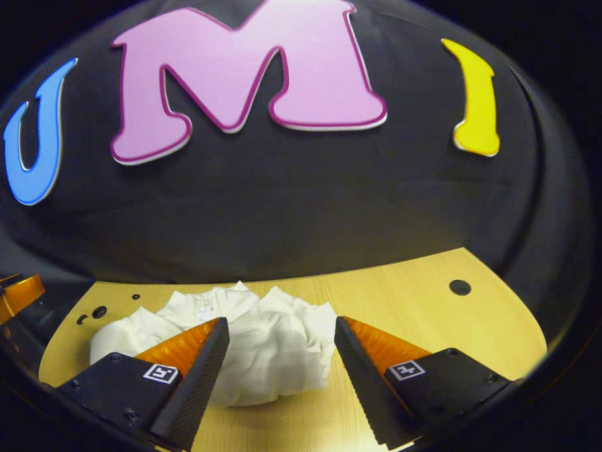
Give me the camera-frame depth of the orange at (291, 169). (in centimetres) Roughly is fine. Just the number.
No orange in view

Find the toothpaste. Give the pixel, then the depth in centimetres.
Not in frame

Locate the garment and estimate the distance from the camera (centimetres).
(271, 350), 26 centimetres

